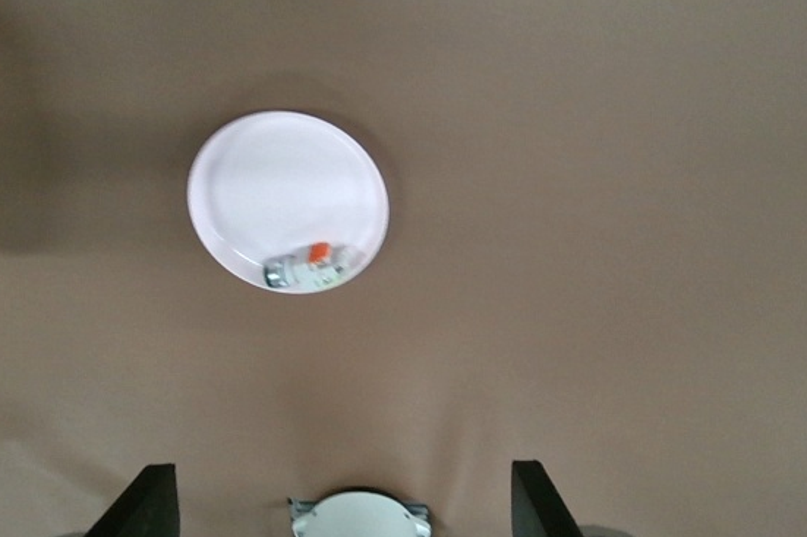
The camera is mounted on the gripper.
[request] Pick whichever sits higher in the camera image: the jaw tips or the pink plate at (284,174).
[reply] the pink plate at (284,174)
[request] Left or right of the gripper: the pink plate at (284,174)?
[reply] left
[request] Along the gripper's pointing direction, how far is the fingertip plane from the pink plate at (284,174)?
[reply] 0.376 m
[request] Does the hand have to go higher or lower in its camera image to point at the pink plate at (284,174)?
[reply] up
